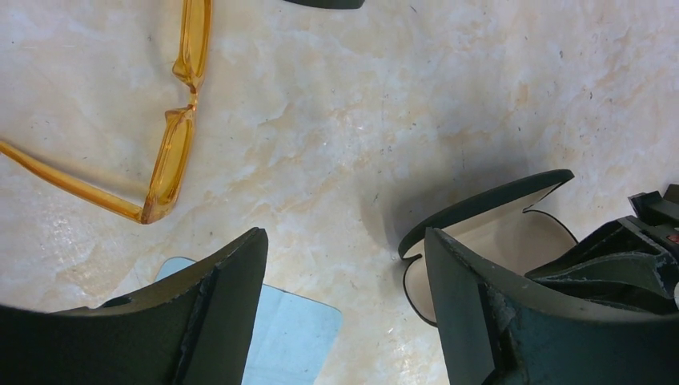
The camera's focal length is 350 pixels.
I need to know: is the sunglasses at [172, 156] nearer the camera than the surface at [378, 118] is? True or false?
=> True
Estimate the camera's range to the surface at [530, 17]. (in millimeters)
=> Approximately 296 millimeters
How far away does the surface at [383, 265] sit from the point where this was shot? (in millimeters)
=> Approximately 281 millimeters
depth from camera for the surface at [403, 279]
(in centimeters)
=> Approximately 28.4 centimeters
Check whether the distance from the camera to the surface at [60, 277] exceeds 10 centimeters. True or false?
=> True
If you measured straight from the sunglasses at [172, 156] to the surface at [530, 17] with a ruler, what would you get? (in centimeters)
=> Approximately 30.6 centimeters
